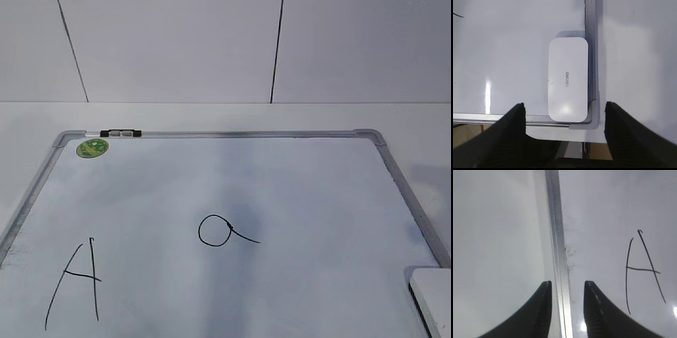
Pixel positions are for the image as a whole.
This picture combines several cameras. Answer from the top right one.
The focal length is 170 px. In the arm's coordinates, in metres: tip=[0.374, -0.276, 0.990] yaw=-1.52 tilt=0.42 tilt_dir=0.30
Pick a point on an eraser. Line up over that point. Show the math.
Eraser: at (568, 78)
Going straight down, the gripper lands at: (572, 92)
Gap right in the image: about -0.007 m
Gap up in the image: about 0.021 m
Image right, in the arm's axes = (cos(yaw), sin(yaw)) = (cos(-1.52), sin(-1.52)) = (0.051, -0.999)
Image up, in the arm's axes = (-sin(yaw), cos(yaw)) = (0.999, 0.051)
Move = gap right * image right + gap up * image up = -0.007 * (0.051, -0.999) + 0.021 * (0.999, 0.051) = (0.021, 0.008) m
Goal = tip + move = (0.374, -0.276) + (0.021, 0.008) = (0.395, -0.268) m
Distance to move = sqrt(0.021^2 + 0.008^2) = 0.022 m
Lined up to begin with (within 0.02 m)? 0.022 >= 0.02, so no
